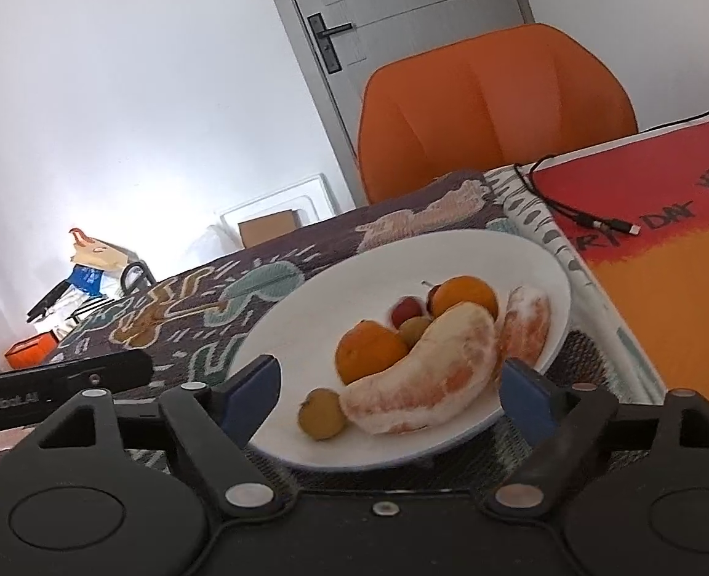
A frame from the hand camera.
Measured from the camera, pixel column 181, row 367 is 0.373 m away.
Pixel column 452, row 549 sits 0.049 m from the camera.
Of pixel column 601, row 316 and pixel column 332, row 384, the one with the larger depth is pixel column 332, row 384.
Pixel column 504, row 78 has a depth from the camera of 0.701 m.
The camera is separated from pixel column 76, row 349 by 0.523 m.
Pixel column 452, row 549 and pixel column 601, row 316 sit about 0.219 m from each other.
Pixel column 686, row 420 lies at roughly 0.072 m from the camera.
